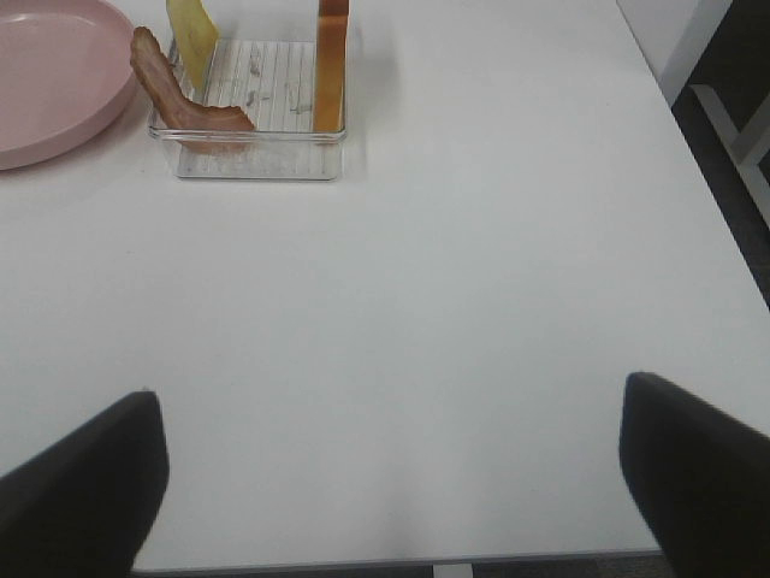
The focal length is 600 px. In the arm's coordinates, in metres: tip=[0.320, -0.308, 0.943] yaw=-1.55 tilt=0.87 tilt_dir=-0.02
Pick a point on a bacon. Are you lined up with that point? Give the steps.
Bacon: pixel (173, 106)
Where the gripper would land if lowered vertically: (349, 533)
Error right in the picture ≈ -0.130 m
Error up in the picture ≈ 0.273 m
Picture right, in the arm's axes = (cos(yaw), sin(yaw)) = (cos(-1.55), sin(-1.55)) = (0.021, -1.000)
Picture up, in the arm's axes = (-sin(yaw), cos(yaw)) = (1.000, 0.021)
Move = error right * picture right + error up * picture up = -0.130 * (0.021, -1.000) + 0.273 * (1.000, 0.021) = (0.270, 0.136) m
Target = tip + move = (0.320, -0.308) + (0.270, 0.136) = (0.590, -0.172) m
Distance to move = sqrt(0.270^2 + 0.136^2) = 0.302 m
Lined up (within 0.02 m)? 0.302 >= 0.02, so no
